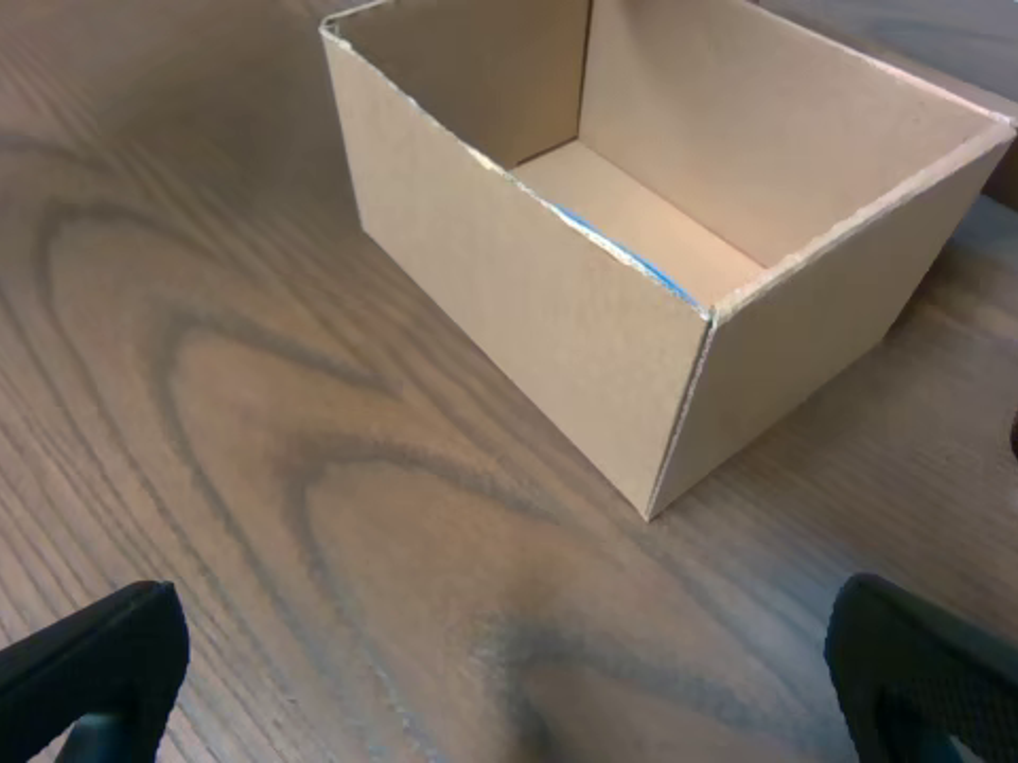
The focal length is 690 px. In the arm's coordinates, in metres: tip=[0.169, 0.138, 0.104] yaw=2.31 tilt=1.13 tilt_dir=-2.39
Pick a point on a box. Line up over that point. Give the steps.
Box: at (527, 265)
Going straight down, the gripper lands: below the picture
Offset right in the picture ≈ 0.007 m
Offset up in the picture ≈ 0.131 m
Picture right, in the arm's axes = (cos(yaw), sin(yaw)) = (cos(2.31), sin(2.31)) = (-0.674, 0.739)
Picture up, in the arm's axes = (-sin(yaw), cos(yaw)) = (-0.739, -0.674)
Move = offset right * picture right + offset up * picture up = 0.007 * (-0.674, 0.739) + 0.131 * (-0.739, -0.674) = (-0.102, -0.083) m
New position = tip + move = (0.169, 0.138) + (-0.102, -0.083) = (0.067, 0.055) m
Length of the move = sqrt((-0.102)^2 + (-0.083)^2) = 0.132 m
Lined up before the move (within 0.02 m)? 0.132 >= 0.02, so no
